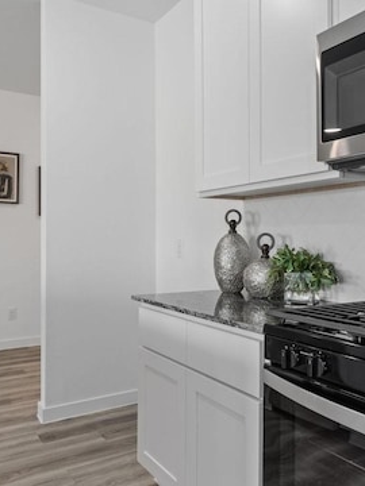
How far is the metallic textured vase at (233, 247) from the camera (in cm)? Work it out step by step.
Edge pixels: (241, 214), (219, 289)
Physical size: about 36.5 cm
Apparent size = sqrt((241 - 219)^2 + (289 - 214)^2) = 78 px
Focal length: about 470 px
Distance from the camera = focal length * physical size / apparent size = 470 * 36.5 / 78 = 219.9 cm
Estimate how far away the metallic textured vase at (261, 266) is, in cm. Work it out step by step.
Edge pixels: (259, 234), (270, 299)
Physical size: about 28.0 cm
Apparent size = sqrt((270 - 259)^2 + (299 - 234)^2) = 66 px
Distance from the camera = focal length * physical size / apparent size = 470 * 28.0 / 66 = 199.4 cm
